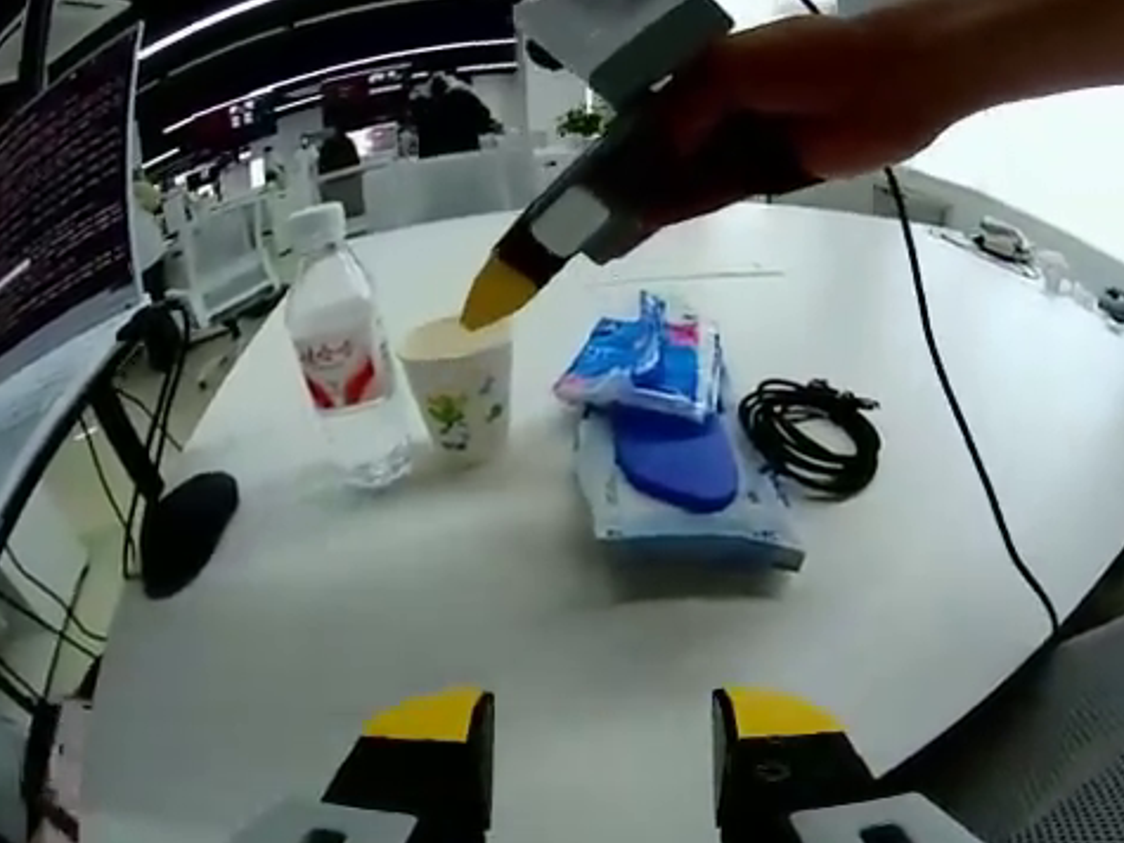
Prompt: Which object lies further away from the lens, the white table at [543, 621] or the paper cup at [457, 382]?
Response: paper cup

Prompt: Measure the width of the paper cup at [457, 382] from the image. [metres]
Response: 0.058

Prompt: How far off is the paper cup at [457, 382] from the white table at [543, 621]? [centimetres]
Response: 13.9

